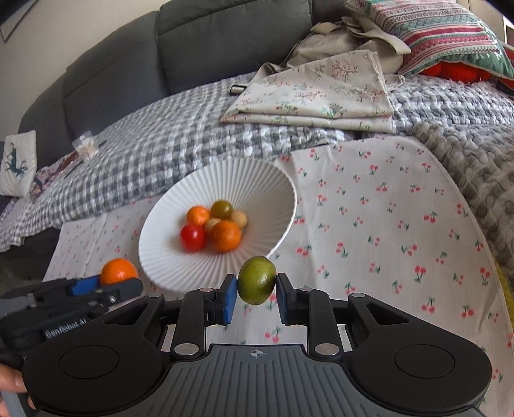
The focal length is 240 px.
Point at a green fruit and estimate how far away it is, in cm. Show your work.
Location: (256, 280)
Edges: (252, 304), (261, 255)
Apparent size = √((261 − 252)² + (304 − 255)²) = 50 px
Actual size ≈ 2.9 cm
Distance = focal length × actual size ÷ apparent size = 240 × 2.9 ÷ 50 = 13.9 cm
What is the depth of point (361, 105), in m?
0.347
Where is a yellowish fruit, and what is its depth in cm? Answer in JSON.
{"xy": [238, 216], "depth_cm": 29.6}
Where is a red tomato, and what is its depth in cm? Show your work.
Location: (193, 239)
Edges: (193, 224), (193, 252)
Apparent size = 252 − 224 = 28 px
Actual size ≈ 3.5 cm
Distance = focal length × actual size ÷ apparent size = 240 × 3.5 ÷ 28 = 30.0 cm
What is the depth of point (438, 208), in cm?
21.7
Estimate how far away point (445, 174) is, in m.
0.230
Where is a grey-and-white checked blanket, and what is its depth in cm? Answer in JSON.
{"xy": [177, 135], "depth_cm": 44.8}
